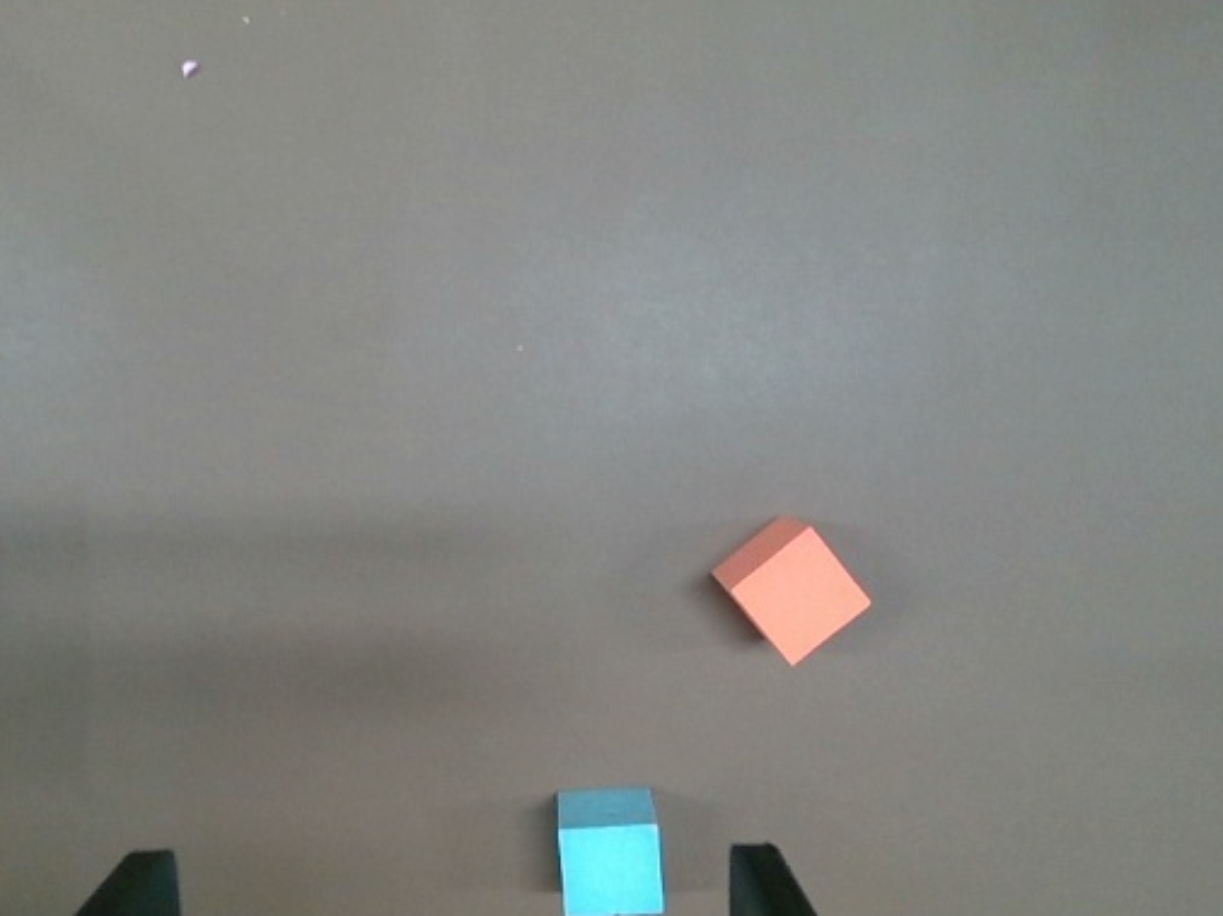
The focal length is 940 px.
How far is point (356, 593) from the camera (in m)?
0.613
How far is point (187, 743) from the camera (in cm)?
62.9
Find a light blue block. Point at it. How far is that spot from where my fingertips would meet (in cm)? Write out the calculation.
Where the fingertips would meet: at (456, 859), depth ≈ 16.4 cm
Light blue block: at (612, 839), depth ≈ 57.1 cm
Forward = object depth − fingertip depth = 57.1 − 16.4 = 40.7 cm
Right of the fingertips ≈ 6.9 cm
Down from the fingertips ≈ 13.7 cm
Straight-line distance = √(forward² + right² + down²) = √(40.7² + 6.9² + 13.7²) = 43.5 cm
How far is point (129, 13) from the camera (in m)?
0.573
